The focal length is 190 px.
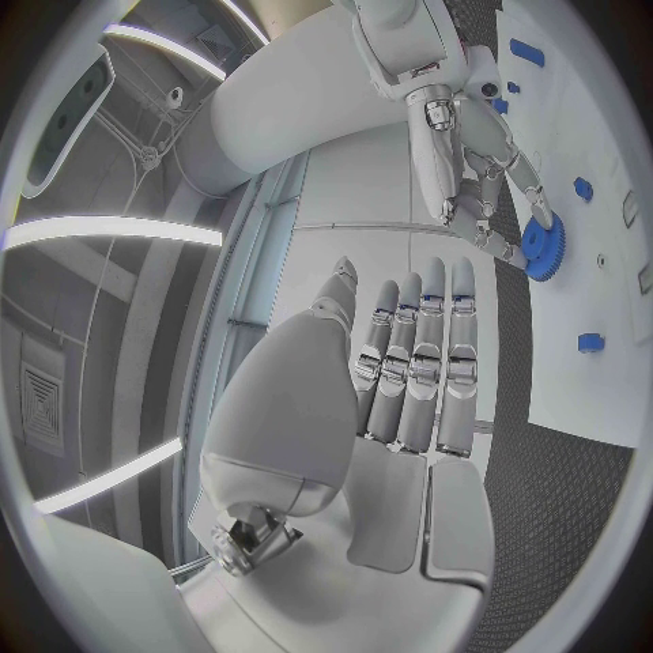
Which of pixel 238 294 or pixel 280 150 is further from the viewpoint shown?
pixel 238 294

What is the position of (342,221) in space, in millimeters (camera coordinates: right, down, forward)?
(86, -619, 1224)

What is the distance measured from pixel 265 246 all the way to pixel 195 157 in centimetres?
113.8

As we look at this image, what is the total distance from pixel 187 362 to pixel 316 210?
1.58 m

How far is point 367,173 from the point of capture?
4.002ft

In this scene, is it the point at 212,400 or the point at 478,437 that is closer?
the point at 478,437

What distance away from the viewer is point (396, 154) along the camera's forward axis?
1162mm

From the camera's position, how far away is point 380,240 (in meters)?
1.10

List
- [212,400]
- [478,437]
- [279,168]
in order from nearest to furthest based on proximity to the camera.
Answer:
[478,437] < [212,400] < [279,168]

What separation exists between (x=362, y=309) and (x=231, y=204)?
1.90 metres

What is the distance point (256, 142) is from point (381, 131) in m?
1.12

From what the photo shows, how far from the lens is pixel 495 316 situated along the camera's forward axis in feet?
2.64

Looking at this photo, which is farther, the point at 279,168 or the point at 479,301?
the point at 279,168

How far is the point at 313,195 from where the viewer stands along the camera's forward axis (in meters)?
1.37

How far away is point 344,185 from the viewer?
1272mm

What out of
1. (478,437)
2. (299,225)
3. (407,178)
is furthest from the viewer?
(299,225)

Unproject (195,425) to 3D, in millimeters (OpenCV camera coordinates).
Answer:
(-1387, 784, 1520)

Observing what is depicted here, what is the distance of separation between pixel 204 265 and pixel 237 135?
108.4 centimetres

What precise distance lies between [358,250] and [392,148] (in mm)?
839

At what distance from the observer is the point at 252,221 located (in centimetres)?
199.5

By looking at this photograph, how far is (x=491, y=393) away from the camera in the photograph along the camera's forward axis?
0.76 m

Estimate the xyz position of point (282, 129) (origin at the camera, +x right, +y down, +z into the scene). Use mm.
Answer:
(-397, -1338, 1173)

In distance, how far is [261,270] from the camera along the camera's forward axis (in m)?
1.96
